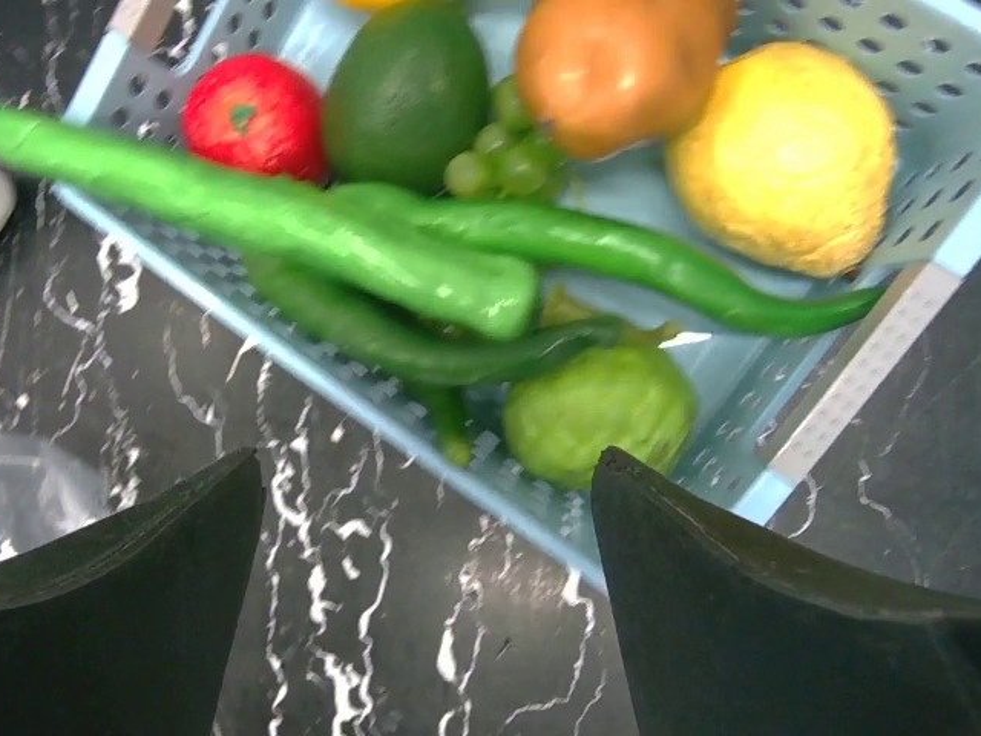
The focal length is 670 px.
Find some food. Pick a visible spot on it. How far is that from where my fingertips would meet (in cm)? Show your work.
Where the fingertips would meet: at (425, 460), depth ≈ 14.9 cm
Food: at (782, 160), depth ≈ 21.9 cm
Ahead = object depth − fingertip depth = 21.9 − 14.9 = 7.0 cm
Right of the fingertips ≈ 11.8 cm
Down from the fingertips ≈ -9.0 cm
Total distance = √(ahead² + right² + down²) = √(7.0² + 11.8² + (-9.0)²) = 16.4 cm
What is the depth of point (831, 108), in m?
0.215
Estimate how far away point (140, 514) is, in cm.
10.3
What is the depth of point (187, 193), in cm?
23.6
